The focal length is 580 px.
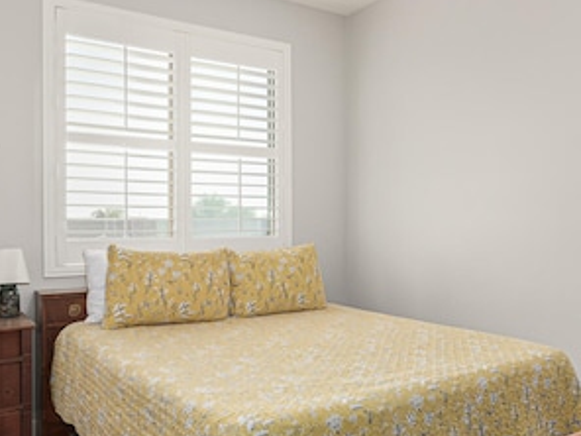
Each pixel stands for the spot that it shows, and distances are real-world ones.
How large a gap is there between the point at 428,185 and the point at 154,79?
6.29 feet

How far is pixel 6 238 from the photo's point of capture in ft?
11.2

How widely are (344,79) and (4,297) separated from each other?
287 cm

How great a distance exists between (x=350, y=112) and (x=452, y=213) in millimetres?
1390

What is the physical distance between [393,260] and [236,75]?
1.73 metres

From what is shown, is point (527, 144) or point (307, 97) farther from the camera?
point (307, 97)

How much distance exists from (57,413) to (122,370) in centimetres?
112

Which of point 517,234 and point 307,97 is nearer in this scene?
point 517,234

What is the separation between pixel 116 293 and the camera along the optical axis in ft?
10.2

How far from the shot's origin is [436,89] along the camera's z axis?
12.5 feet

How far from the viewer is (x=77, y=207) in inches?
143

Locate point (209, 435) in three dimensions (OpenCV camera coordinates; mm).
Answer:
(-214, 595, 1616)

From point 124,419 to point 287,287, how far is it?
153 cm

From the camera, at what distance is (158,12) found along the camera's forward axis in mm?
3892

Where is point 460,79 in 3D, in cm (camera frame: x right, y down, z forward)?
(109, -88, 361)

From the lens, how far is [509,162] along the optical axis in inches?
129

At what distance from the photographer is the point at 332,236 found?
4.62 meters

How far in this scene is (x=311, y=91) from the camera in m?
4.53

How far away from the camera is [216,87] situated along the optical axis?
411 centimetres

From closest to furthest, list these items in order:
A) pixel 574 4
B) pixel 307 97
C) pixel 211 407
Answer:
pixel 211 407
pixel 574 4
pixel 307 97

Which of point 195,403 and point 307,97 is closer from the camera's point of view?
point 195,403

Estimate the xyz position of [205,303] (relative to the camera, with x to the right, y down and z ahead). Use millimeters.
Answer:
(-451, 473, 3272)

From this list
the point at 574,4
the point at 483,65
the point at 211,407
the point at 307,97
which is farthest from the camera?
the point at 307,97
